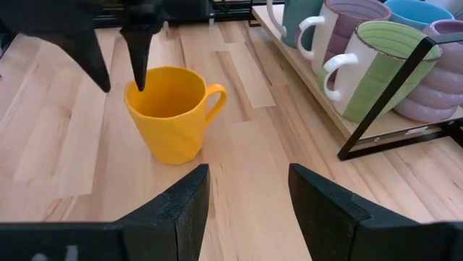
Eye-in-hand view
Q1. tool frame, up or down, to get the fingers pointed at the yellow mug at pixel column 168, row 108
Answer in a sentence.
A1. In the gripper's frame, pointing straight at the yellow mug at pixel column 168, row 108 requires the gripper to move down.

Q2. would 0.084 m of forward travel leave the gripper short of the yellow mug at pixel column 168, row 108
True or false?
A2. true

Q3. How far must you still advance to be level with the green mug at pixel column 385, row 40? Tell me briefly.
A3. The green mug at pixel column 385, row 40: 0.21 m.

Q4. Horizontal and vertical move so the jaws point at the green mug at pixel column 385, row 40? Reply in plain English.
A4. Needs 0.18 m to the right and 0.06 m up to point at the green mug at pixel column 385, row 40.

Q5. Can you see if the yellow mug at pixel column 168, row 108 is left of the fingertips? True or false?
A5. true

